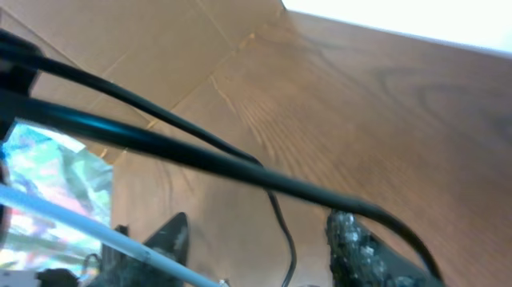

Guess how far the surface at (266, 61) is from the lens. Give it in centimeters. Approx. 72.3 centimeters.
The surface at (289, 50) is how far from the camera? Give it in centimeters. Approx. 69.4 centimeters.
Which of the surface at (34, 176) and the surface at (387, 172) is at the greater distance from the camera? The surface at (34, 176).
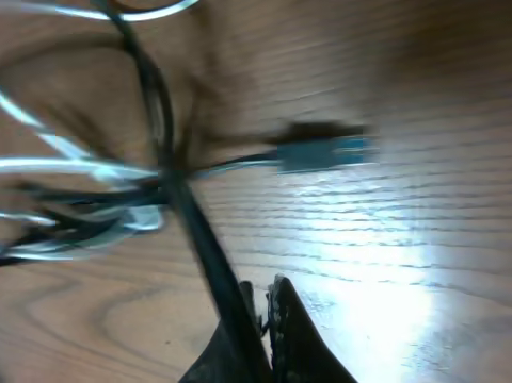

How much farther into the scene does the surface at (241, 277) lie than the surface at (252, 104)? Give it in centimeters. Approx. 4.1 centimeters.
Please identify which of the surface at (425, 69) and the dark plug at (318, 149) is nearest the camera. The surface at (425, 69).
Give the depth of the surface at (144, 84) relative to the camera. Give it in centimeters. Approx. 17.2 centimeters.
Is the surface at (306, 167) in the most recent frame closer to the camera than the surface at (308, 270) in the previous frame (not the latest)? Yep.
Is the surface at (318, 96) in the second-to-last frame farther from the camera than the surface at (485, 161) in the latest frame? Yep.
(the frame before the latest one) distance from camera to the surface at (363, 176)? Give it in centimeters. Approx. 37.4 centimeters.
